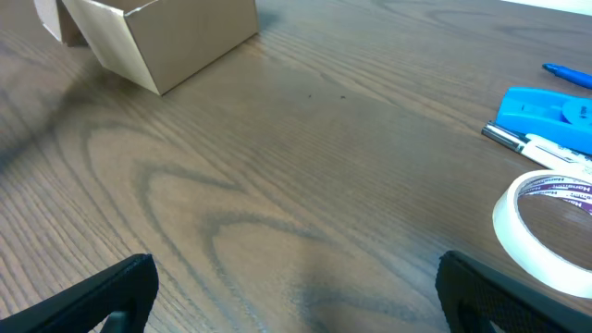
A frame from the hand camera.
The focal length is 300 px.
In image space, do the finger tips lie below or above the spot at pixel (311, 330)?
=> Above.
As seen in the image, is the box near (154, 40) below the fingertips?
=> No.
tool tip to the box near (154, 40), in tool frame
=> Left by 0.153 meters, then up by 0.060 meters, then forward by 0.279 meters.
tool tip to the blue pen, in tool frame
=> Right by 0.312 meters, then up by 0.023 meters, then forward by 0.282 meters.
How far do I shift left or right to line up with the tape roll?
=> Right by 0.206 meters.
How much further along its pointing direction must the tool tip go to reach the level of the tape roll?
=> 0.140 meters.
